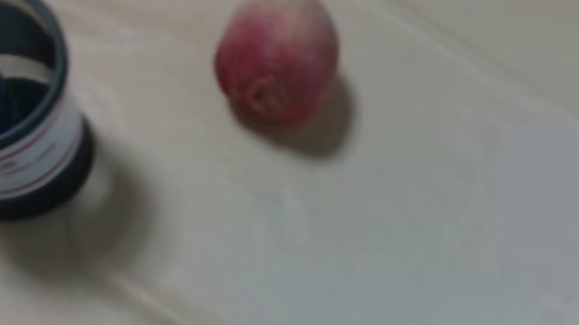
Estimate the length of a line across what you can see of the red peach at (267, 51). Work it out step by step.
Real span ~ 6.3 cm
Opposite edges: (224, 37), (334, 74)
Span in the image = sqrt((334 - 224)**2 + (74 - 37)**2) = 116 px
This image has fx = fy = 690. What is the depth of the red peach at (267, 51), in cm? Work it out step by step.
Depth = focal length * real span / span in the image = 690 * 6.3 / 116 = 37.5 cm
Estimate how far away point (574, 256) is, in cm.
44.0
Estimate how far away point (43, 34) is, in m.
0.316
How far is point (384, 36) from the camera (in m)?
0.453
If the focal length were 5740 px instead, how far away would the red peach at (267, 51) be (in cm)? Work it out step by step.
Depth = focal length * real span / span in the image = 5740 * 6.3 / 116 = 311.7 cm
